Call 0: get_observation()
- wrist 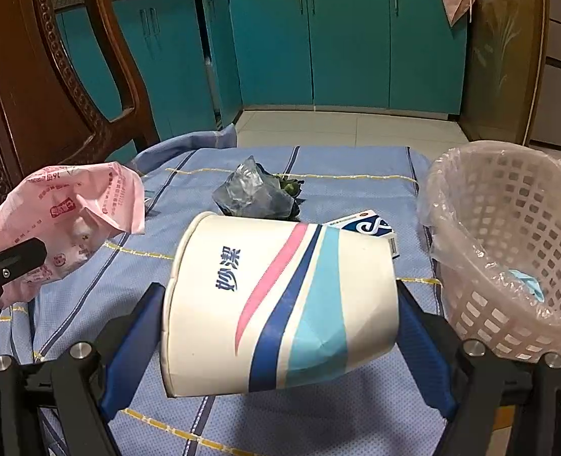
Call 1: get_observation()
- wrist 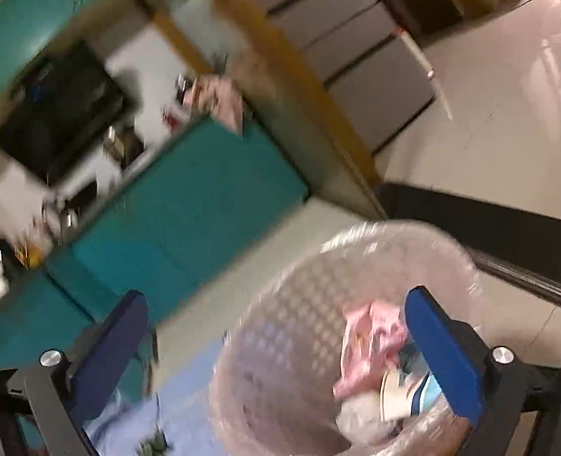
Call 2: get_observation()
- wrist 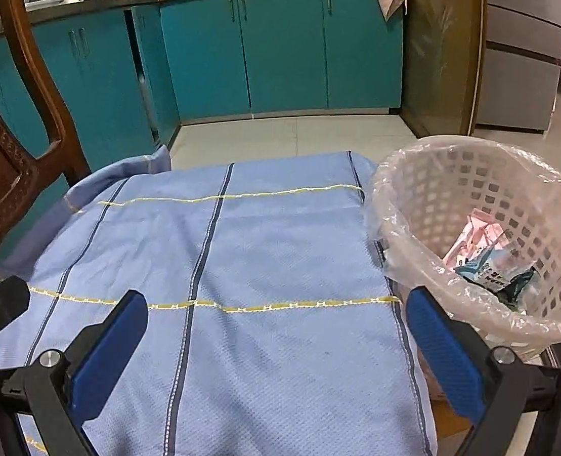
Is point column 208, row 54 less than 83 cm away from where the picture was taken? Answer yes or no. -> No
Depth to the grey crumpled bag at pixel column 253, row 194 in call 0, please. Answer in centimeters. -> 29.2 cm or so.
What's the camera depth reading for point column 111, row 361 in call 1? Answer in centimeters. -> The camera is 8.2 cm from point column 111, row 361 in call 1.
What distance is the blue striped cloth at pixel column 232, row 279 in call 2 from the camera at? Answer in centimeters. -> 26.6 cm or so.
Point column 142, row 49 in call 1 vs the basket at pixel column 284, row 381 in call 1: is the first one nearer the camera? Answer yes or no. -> No
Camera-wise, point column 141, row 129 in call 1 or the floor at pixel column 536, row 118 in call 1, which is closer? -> Should be the floor at pixel column 536, row 118 in call 1.
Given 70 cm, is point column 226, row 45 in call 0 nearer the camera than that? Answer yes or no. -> No
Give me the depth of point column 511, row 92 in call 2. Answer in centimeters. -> Maybe 126.6 cm.
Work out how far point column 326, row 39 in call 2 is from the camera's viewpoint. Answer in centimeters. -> I'd say 135.2 cm.
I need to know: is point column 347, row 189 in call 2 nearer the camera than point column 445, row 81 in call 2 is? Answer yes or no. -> Yes
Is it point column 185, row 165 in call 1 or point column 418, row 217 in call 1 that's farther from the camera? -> Probably point column 185, row 165 in call 1.
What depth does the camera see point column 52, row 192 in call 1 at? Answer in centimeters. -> The depth is 177.2 cm.
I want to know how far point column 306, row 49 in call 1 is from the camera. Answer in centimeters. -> 142.6 cm or so.
